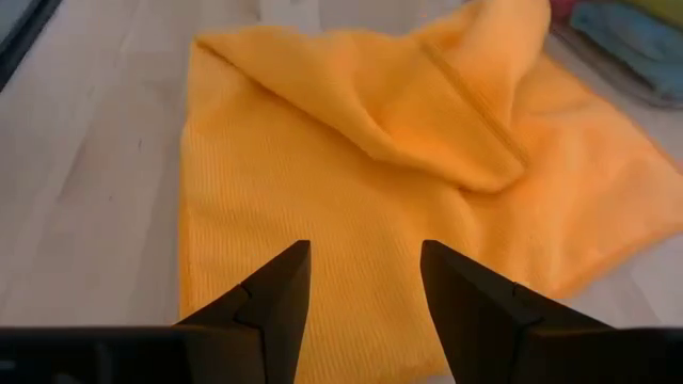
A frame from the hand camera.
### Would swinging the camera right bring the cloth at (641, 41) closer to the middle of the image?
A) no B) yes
B)

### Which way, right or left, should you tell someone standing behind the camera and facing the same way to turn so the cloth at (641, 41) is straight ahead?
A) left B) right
B)

